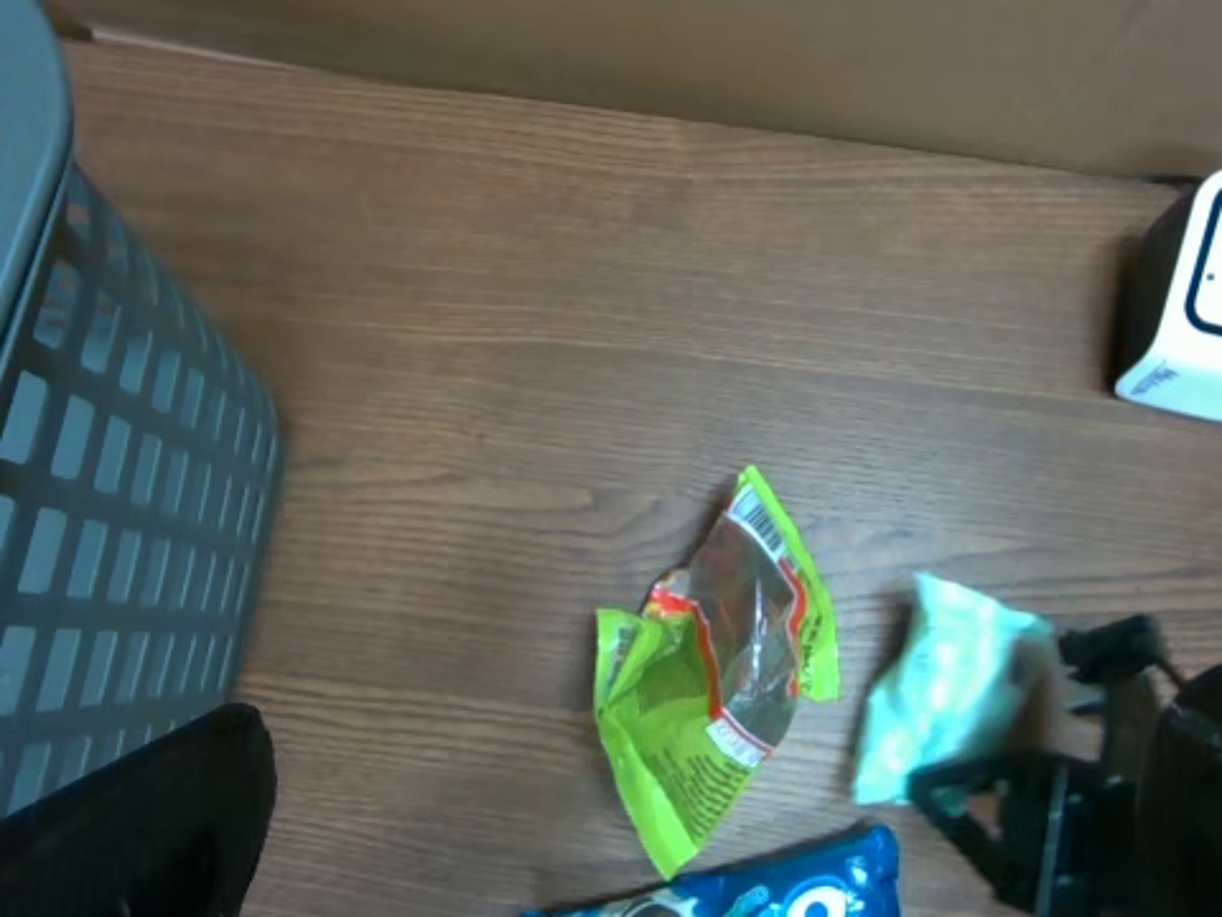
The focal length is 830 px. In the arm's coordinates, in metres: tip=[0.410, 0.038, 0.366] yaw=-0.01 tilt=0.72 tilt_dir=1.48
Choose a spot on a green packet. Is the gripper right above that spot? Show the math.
Green packet: at (711, 661)
Spot straight below the gripper: (643, 700)
Offset right in the picture ~ 0.033 m
Offset up in the picture ~ 0.019 m
Picture right, in the arm's axes = (cos(yaw), sin(yaw)) = (cos(-0.01), sin(-0.01)) = (1.000, -0.010)
Picture up, in the arm's axes = (-sin(yaw), cos(yaw)) = (0.010, 1.000)
Move = offset right * picture right + offset up * picture up = 0.033 * (1.000, -0.010) + 0.019 * (0.010, 1.000) = (0.033, 0.019) m
New position = tip + move = (0.410, 0.038) + (0.033, 0.019) = (0.443, 0.057) m
Distance to move = sqrt(0.033**2 + 0.019**2) = 0.038 m
Lined up (within 0.02 m)? 0.038 >= 0.02, so no
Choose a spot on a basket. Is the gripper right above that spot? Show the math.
Basket: at (77, 424)
Spot straight below the gripper: (643, 700)
Offset right in the picture ~ -0.191 m
Offset up in the picture ~ 0.087 m
Picture right, in the arm's axes = (cos(yaw), sin(yaw)) = (cos(-0.01), sin(-0.01)) = (1.000, -0.010)
Picture up, in the arm's axes = (-sin(yaw), cos(yaw)) = (0.010, 1.000)
Move = offset right * picture right + offset up * picture up = -0.191 * (1.000, -0.010) + 0.087 * (0.010, 1.000) = (-0.190, 0.089) m
New position = tip + move = (0.410, 0.038) + (-0.190, 0.089) = (0.220, 0.127) m
Distance to move = sqrt((-0.190)**2 + 0.089**2) = 0.210 m
Lined up (within 0.02 m)? 0.210 >= 0.02, so no
